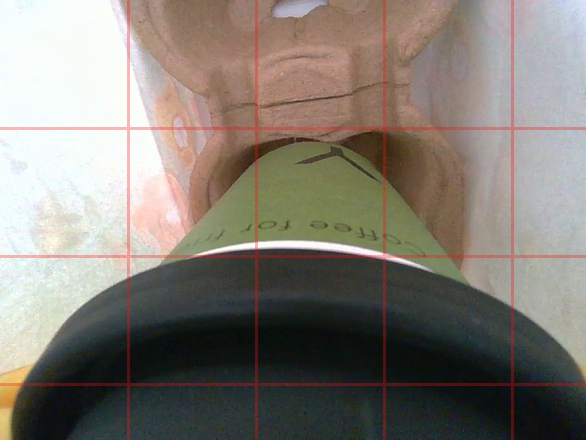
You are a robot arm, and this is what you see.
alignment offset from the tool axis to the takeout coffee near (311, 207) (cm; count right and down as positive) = (+0.4, -3.5)
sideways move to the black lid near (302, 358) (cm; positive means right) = +0.1
